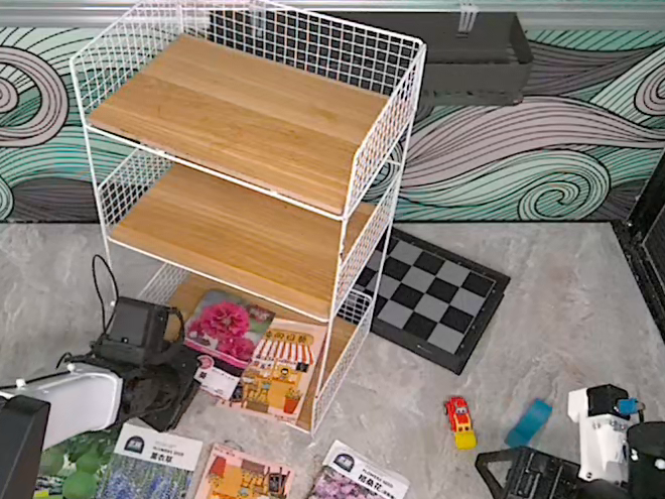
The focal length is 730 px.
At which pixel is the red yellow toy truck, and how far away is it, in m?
(457, 410), 0.980 m
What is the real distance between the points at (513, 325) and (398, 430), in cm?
26.5
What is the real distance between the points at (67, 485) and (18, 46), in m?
0.61
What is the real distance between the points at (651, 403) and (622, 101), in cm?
45.0
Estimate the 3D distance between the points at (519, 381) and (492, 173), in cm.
36.6
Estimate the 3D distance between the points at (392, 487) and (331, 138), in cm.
45.6
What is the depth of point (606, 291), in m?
1.16
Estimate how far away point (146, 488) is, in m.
0.94
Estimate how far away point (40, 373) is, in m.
1.05
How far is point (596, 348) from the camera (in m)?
1.08
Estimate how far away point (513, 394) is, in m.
1.03
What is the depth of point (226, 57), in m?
0.84
